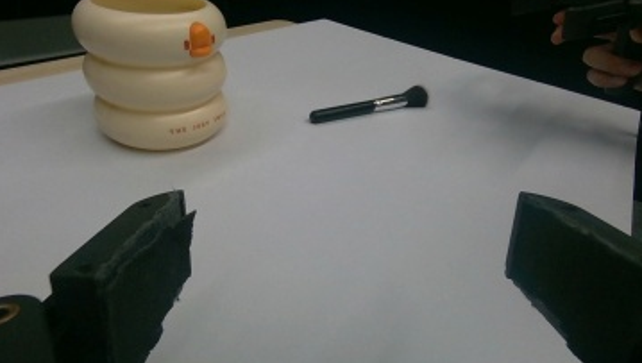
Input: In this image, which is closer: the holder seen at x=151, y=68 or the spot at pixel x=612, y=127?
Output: The holder seen at x=151, y=68
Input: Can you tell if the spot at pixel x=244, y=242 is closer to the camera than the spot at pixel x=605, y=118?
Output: Yes
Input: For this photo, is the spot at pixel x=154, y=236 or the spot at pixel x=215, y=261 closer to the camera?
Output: The spot at pixel x=154, y=236
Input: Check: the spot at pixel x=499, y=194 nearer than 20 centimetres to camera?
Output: No
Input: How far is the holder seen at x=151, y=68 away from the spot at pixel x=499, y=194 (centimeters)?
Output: 27.6 centimetres
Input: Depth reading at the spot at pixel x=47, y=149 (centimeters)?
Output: 28.1 centimetres
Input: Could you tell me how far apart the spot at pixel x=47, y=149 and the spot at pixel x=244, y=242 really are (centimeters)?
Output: 17.3 centimetres
